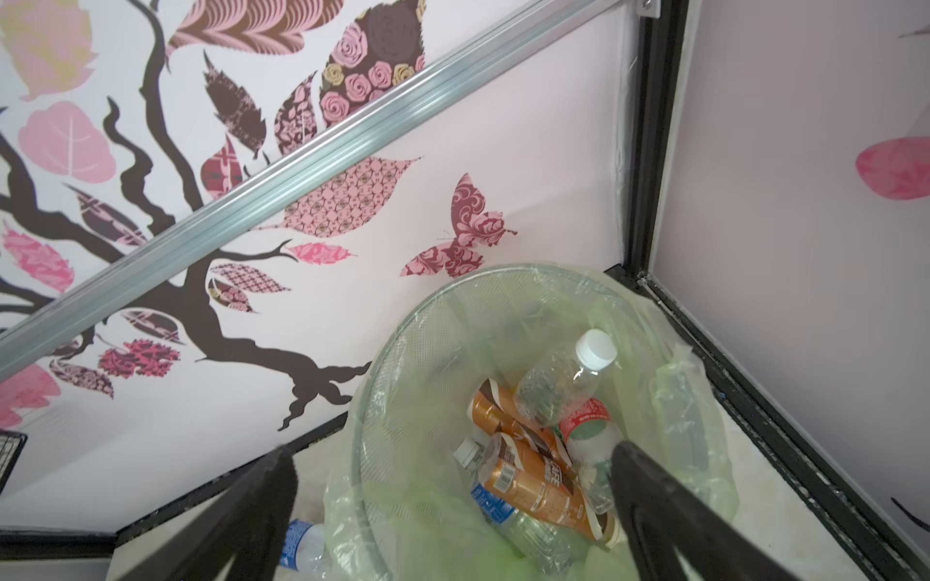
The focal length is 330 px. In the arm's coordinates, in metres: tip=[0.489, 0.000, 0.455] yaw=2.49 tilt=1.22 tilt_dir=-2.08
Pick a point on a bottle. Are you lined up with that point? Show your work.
Bottle: pixel (592, 434)
Spot straight below the gripper: (575, 547)
Offset right in the picture ≈ 0.047 m
Offset up in the picture ≈ 0.086 m
Picture right, in the arm's axes = (cos(yaw), sin(yaw)) = (cos(2.49), sin(2.49)) = (-0.795, 0.606)
Picture up, in the arm's axes = (-sin(yaw), cos(yaw)) = (-0.606, -0.795)
Move = offset right × picture right + offset up × picture up = 0.047 × (-0.795, 0.606) + 0.086 × (-0.606, -0.795) = (-0.089, -0.040) m
Goal = tip + move = (0.489, 0.000) + (-0.089, -0.040) = (0.400, -0.040) m
Length of the move = √((-0.089)² + (-0.040)²) = 0.098 m
Lined up (within 0.02 m)? 0.098 ≥ 0.02, so no
